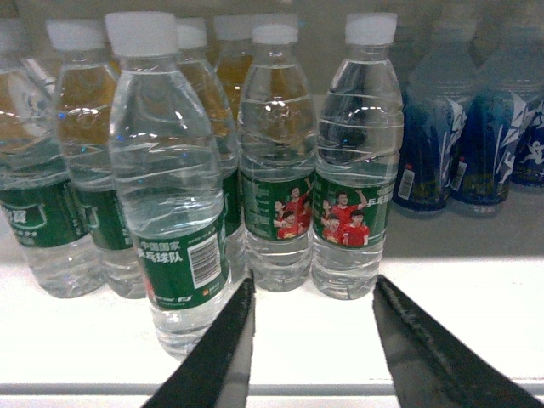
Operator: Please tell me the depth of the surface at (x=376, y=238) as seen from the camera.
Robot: Around 270 mm.
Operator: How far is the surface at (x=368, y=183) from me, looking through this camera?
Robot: Roughly 242 mm.
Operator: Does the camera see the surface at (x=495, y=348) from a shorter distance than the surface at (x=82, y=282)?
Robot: yes
